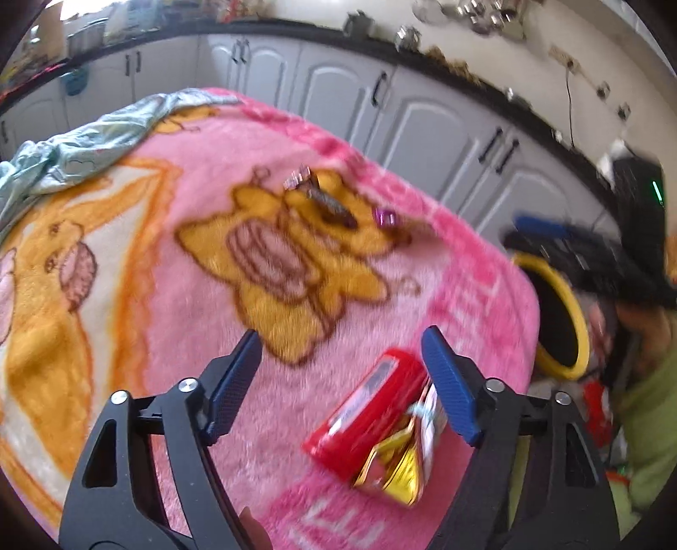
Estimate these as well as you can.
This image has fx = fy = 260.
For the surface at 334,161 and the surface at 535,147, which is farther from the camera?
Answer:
The surface at 535,147.
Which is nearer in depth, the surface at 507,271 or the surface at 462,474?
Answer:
The surface at 462,474.
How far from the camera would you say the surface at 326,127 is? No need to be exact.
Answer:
Approx. 91 cm.
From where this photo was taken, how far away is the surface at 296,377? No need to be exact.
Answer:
Approx. 16 cm.
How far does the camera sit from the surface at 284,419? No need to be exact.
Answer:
Approx. 14 cm.
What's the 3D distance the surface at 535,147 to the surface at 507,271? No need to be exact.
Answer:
Approx. 54 cm.
